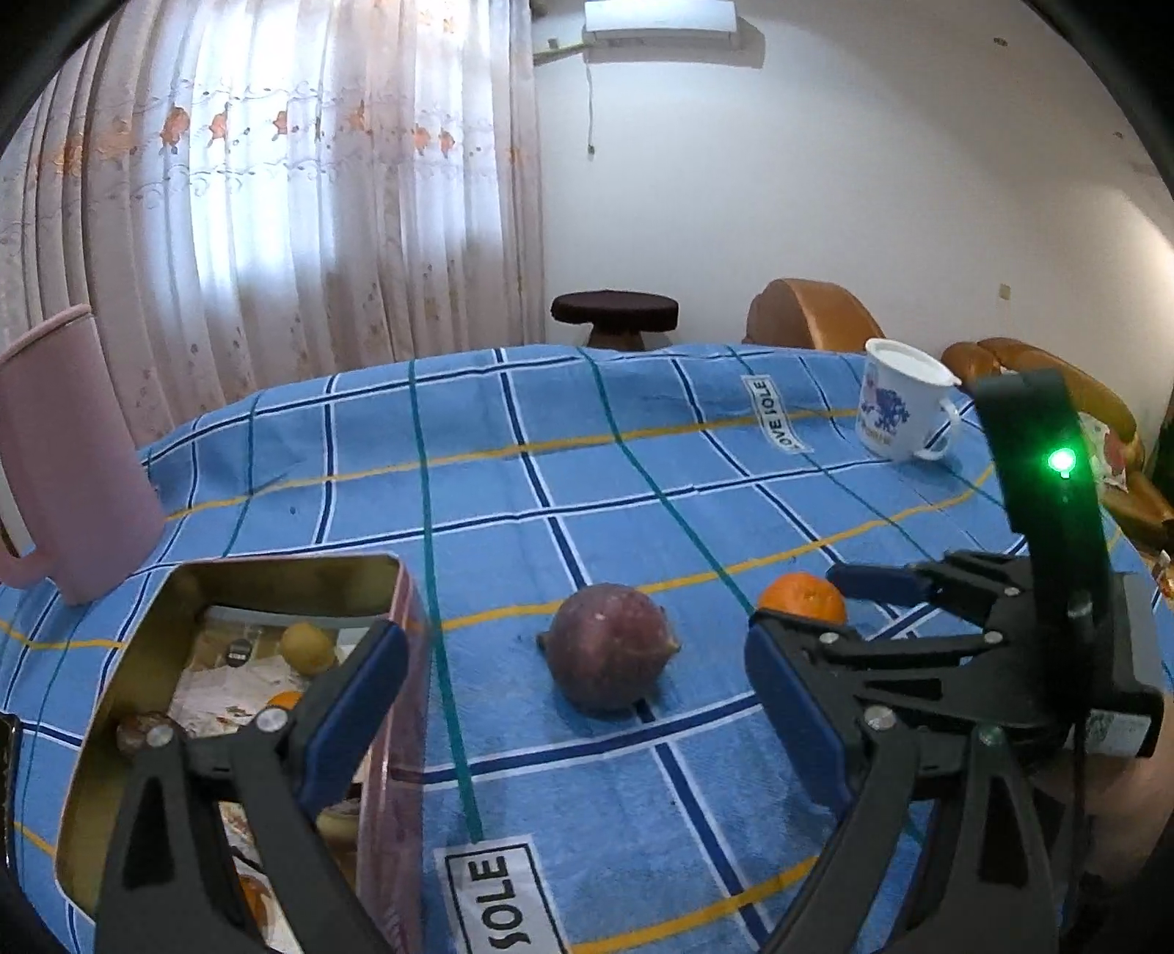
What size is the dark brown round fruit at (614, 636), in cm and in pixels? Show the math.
Actual span ~ 5.1 cm
Endpoints: (569, 700), (644, 594)
Apparent span = sqrt((644 - 569)**2 + (700 - 594)**2) = 130 px
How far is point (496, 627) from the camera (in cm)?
21.1
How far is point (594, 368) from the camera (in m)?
0.373
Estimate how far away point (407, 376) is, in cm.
35.7
